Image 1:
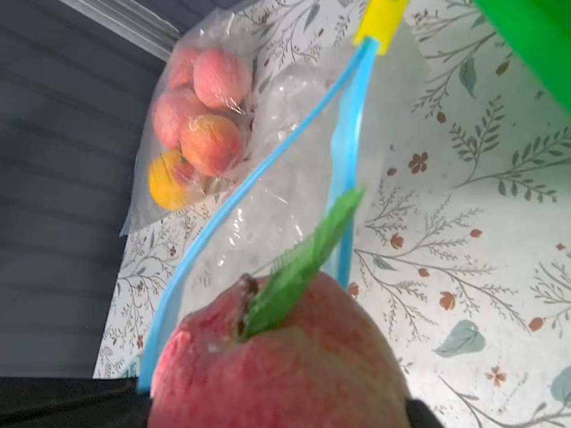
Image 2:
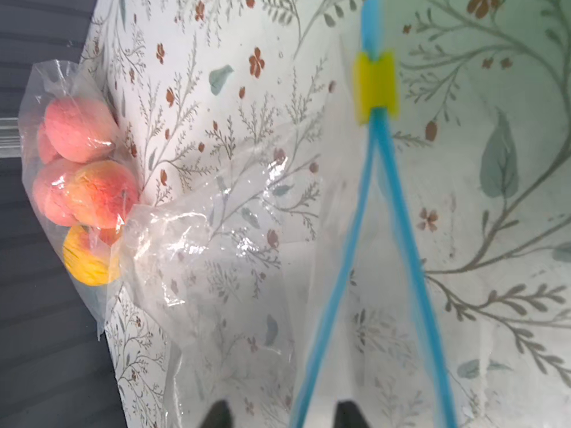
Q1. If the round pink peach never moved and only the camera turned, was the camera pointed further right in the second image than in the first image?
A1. yes

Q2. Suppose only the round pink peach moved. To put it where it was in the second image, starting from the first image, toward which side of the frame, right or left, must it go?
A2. left

